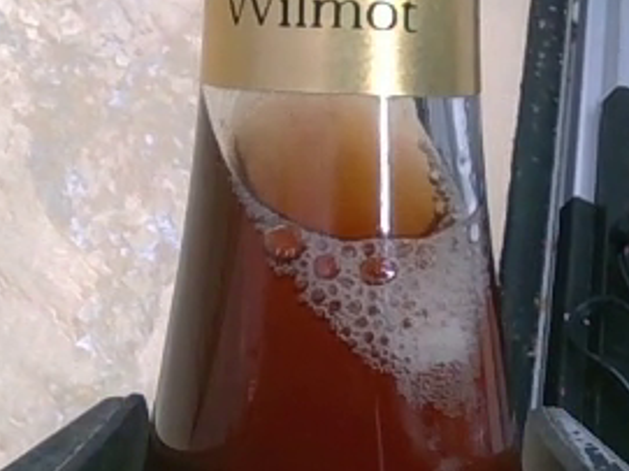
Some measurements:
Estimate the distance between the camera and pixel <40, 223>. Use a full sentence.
The camera depth at pixel <40, 223> is 0.320 meters.
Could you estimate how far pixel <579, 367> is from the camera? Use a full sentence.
The distance from the camera to pixel <579, 367> is 0.367 meters.
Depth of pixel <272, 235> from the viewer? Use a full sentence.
The camera depth at pixel <272, 235> is 0.105 meters.
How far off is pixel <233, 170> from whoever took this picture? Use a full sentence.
From the lens, pixel <233, 170> is about 0.107 meters away.
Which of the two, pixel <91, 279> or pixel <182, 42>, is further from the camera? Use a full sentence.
Depth comparison of pixel <91, 279> and pixel <182, 42>: the farther is pixel <182, 42>.
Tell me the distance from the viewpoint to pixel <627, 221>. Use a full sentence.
Pixel <627, 221> has a depth from the camera of 0.401 meters.
